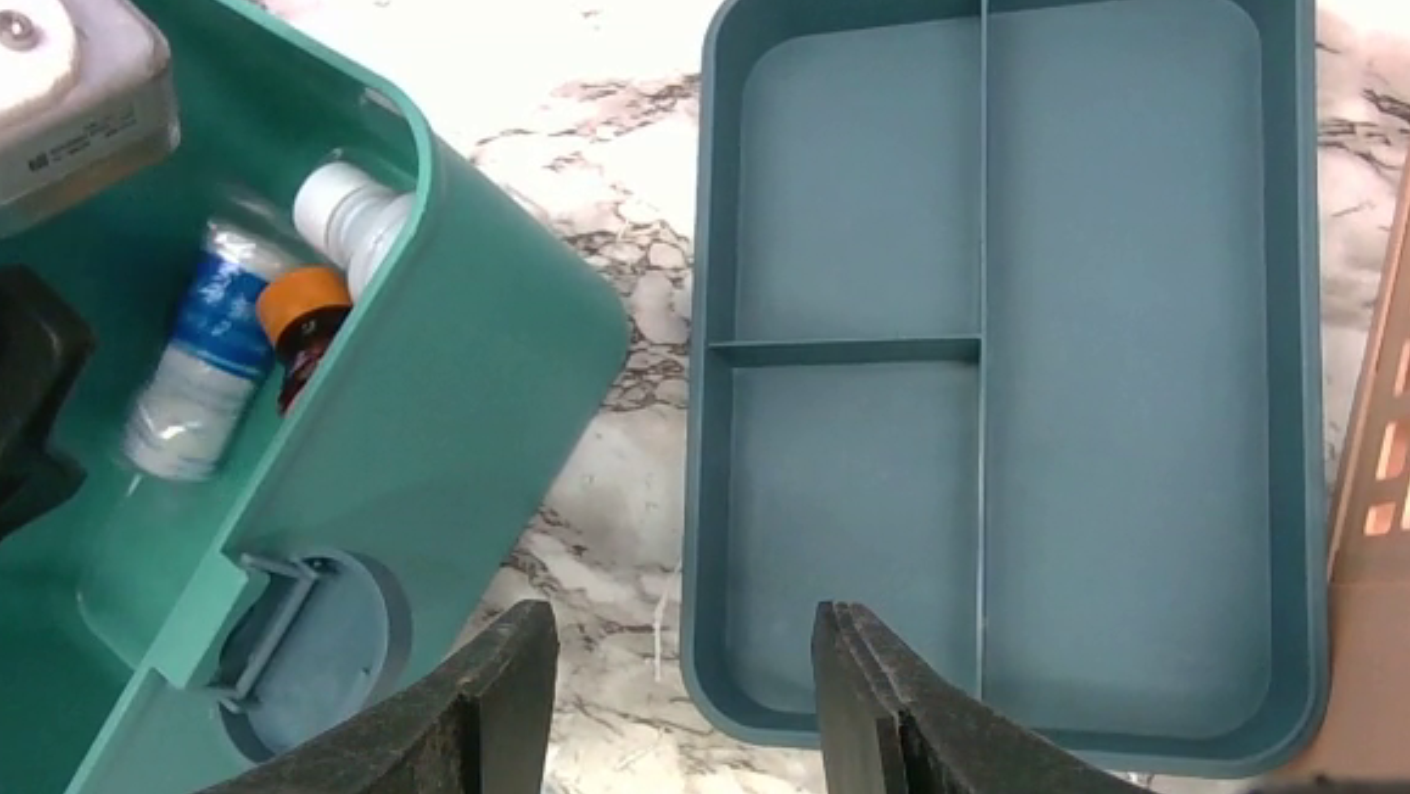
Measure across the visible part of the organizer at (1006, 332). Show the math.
Actual size ~ 15.5 cm
Opposite edges: (692, 344), (1316, 344)
Apparent size = 1316 - 692 = 624 px
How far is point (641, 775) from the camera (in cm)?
28.7
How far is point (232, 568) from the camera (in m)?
0.181
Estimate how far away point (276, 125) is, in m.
0.311
